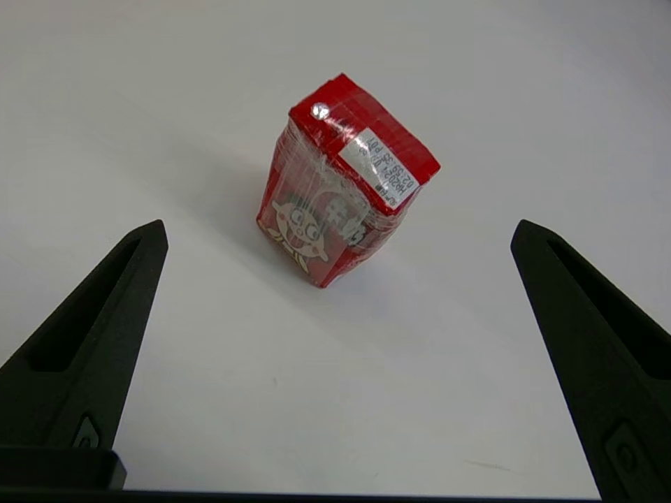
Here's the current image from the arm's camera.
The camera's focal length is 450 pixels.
Let me check the distance from point (384, 429) to point (472, 288).
A. 15.5 cm
B. 9.2 cm
=> B. 9.2 cm
Where along the depth axis is point (106, 163), counting from the camera?
A. 10.3 cm
B. 21.6 cm
C. 45.4 cm
D. 4.9 cm
=> B. 21.6 cm
Guess how far point (403, 307) is from the lens.
A. 51.8 cm
B. 23.5 cm
C. 10.7 cm
=> B. 23.5 cm
What's the straight distance from point (106, 163) over to point (337, 263)?
A. 12.8 cm
B. 8.8 cm
=> A. 12.8 cm
